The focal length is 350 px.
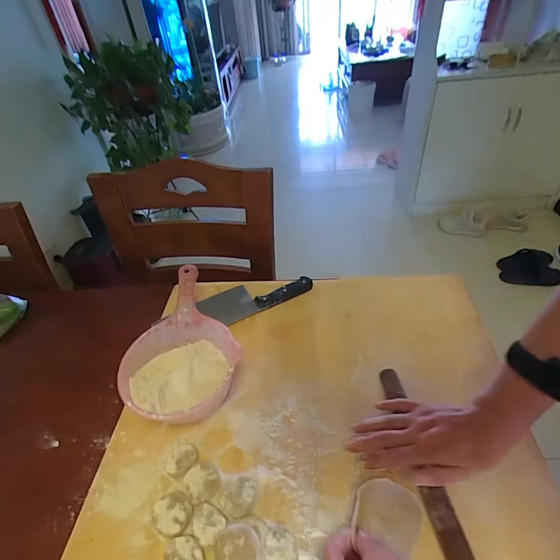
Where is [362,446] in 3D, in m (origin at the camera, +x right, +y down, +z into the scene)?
(0.099, 0.201, 0.420)

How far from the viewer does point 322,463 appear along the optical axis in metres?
0.432

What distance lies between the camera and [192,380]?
49.7 cm

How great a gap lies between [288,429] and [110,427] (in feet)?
0.929

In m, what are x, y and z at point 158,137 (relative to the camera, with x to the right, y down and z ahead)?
(-0.663, -0.777, 1.893)

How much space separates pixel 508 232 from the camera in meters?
2.067

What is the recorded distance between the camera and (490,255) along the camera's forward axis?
204.7cm

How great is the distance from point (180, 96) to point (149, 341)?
5.621 feet

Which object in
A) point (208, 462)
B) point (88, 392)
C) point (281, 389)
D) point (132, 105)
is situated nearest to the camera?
point (208, 462)

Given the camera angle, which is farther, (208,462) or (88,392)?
(88,392)

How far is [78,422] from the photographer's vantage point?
1.774ft

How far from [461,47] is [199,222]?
7.558ft

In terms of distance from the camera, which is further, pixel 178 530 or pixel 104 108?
pixel 104 108

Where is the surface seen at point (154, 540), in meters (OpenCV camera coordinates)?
(-0.140, 0.293, 0.390)

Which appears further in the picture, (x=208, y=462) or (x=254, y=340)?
(x=254, y=340)

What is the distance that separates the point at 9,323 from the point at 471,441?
80.8cm

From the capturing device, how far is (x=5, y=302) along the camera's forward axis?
691 millimetres

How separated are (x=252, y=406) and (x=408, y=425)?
0.209 m

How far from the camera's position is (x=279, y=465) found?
43.5 cm

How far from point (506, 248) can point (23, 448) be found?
233.1cm

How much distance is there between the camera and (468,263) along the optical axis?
6.722 feet

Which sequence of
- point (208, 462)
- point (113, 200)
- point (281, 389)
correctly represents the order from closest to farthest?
point (208, 462) → point (281, 389) → point (113, 200)

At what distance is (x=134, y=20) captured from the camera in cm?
194.7
